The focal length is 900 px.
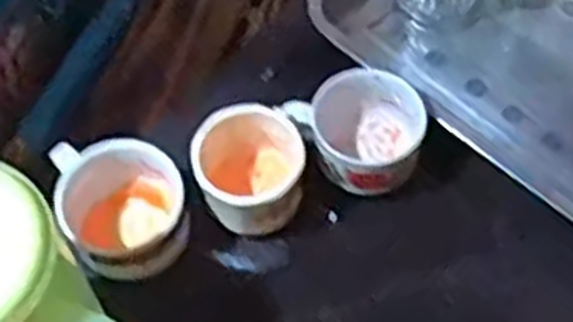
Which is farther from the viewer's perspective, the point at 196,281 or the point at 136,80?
the point at 136,80

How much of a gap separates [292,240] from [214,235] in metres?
0.058

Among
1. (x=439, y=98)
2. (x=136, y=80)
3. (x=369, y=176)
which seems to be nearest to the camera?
(x=369, y=176)

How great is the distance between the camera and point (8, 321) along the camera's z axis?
45.7cm

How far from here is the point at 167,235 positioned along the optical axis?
634mm

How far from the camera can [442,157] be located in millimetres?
680

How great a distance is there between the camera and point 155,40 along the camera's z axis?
923 mm

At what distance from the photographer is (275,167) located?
0.691 m

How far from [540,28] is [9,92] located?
1.588 feet

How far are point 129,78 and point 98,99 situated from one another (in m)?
0.037

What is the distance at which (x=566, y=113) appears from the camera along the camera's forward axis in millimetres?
718

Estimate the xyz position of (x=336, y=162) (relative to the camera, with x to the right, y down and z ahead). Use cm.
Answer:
(3.7, 0.1, 65.3)

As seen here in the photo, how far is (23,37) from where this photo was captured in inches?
33.40

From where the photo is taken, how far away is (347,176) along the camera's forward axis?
2.169 ft

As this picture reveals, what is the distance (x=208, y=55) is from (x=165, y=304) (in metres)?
0.339

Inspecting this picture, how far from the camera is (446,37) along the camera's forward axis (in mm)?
761

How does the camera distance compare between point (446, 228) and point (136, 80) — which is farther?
point (136, 80)

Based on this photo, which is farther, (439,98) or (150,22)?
(150,22)

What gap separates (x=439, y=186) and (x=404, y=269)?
68mm

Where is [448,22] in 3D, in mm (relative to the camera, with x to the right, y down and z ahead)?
(139, -119, 766)

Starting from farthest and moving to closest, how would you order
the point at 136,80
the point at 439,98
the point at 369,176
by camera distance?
the point at 136,80 > the point at 439,98 > the point at 369,176

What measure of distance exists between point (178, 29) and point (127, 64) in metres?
0.064

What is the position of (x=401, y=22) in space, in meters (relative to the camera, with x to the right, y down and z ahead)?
(0.099, -0.120, 0.770)
